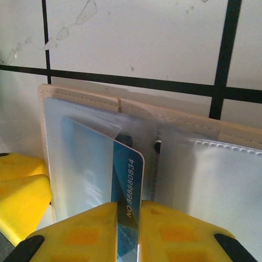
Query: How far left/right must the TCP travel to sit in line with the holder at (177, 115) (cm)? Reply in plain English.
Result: 1.9cm right, roughly.
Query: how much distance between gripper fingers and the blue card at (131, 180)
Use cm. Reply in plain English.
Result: roughly 2.0cm
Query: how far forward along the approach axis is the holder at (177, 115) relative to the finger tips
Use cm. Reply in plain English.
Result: The holder at (177, 115) is 0.9cm ahead.
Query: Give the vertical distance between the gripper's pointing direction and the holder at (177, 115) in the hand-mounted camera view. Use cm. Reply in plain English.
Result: Looks like 4.1cm up.
